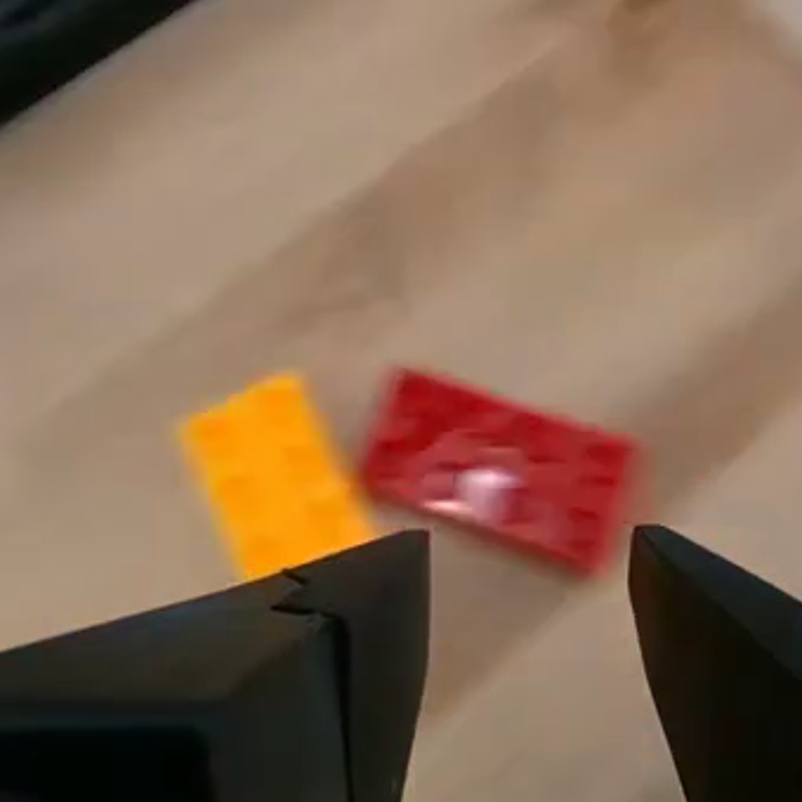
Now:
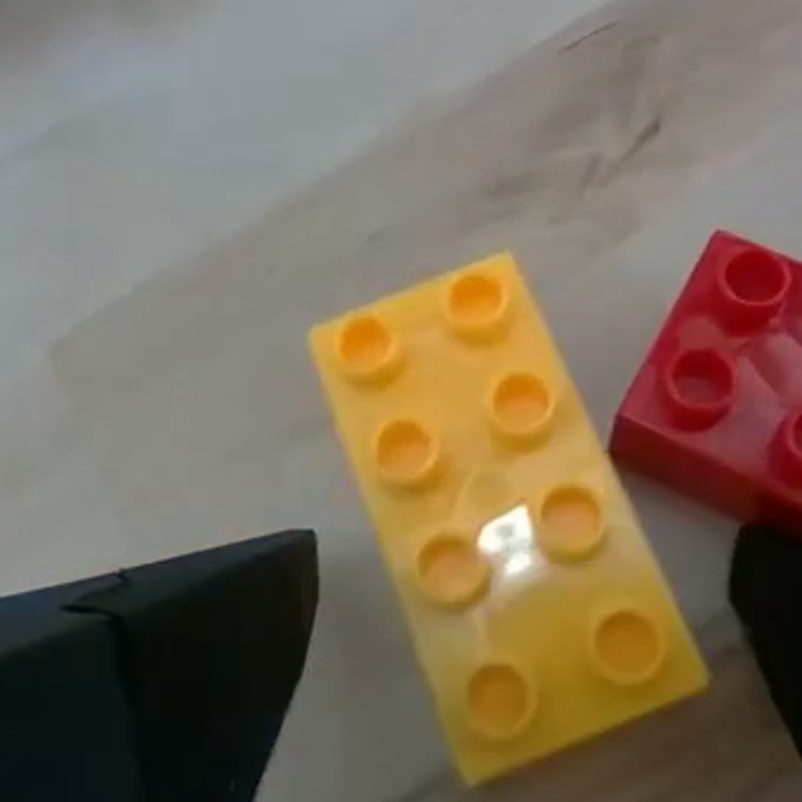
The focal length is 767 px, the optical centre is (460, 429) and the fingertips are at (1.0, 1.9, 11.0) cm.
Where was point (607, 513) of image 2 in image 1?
[342, 517]
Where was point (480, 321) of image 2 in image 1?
[278, 415]
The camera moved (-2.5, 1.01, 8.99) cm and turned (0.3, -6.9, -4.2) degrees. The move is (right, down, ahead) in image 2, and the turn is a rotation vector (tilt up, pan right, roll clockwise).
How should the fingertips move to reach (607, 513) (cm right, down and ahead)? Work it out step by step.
Same point in image 1: (342, 517)
Lens distortion: small
With the camera's turn undone = (342, 517) rotated by (-0.3, 6.9, 4.2) degrees = (429, 515)
Parallax in x = 429 - 607 = -178 px
Pixels from centre = 429 - 460 = -31 px
Depth = (focal length * move right - pixels from centre * move ahead) / parallax = (767 * (-2.5) - (-31) * 8.99) / (-178) = (-1917.5 - (-278.69)) / (-178) = -1638.81 / (-178) = 9.2 cm
Right of the camera = (x - centre x) * depth / focal length = (607 - 460) * 9.2 / 767 = 1.8 cm
Down from the camera = (y - centre y) * depth / focal length = (513 - 429) * 9.2 / 767 = 1.0 cm
From the fingertips = (right, down, depth) - fingertips = (1.8, 1.0, 9.2) - (1.0, 1.9, 11.0) = (0.8, -0.9, -1.8) cm
Between the fingers? maybe
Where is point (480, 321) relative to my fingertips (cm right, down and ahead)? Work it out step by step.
Same point in image 1: (278, 415)
Lens distortion: small
With the camera's turn undone = (278, 415) rotated by (-0.3, 6.9, 4.2) degrees = (375, 410)
Parallax in x = 375 - 480 = -105 px
Pixels from centre = 375 - 460 = -85 px
Depth = (focal length * move right - pixels from centre * move ahead) / parallax = (767 * (-2.5) - (-85) * 8.99) / (-105) = (-1917.5 - (-764.15)) / (-105) = -1153.35 / (-105) = 11.0 cm
Right of the camera = (x - centre x) * depth / focal length = (480 - 460) * 11.0 / 767 = 0.3 cm
Down from the camera = (y - centre y) * depth / focal length = (321 - 429) * 11.0 / 767 = -1.5 cm
From the fingertips = (right, down, depth) - fingertips = (0.3, -1.5, 11.0) - (1.0, 1.9, 11.0) = (-0.7, -3.4, 0.0) cm
Between the fingers? no
